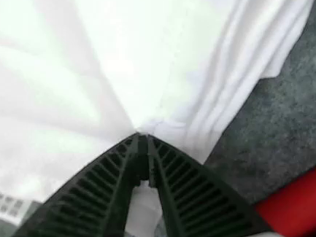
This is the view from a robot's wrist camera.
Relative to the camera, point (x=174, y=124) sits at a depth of 119 mm.
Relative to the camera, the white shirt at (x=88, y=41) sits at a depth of 115 mm.
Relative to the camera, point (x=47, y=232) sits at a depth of 87 mm.
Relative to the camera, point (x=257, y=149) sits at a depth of 131 mm.
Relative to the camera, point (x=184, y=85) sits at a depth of 113 mm.
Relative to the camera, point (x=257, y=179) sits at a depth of 137 mm.
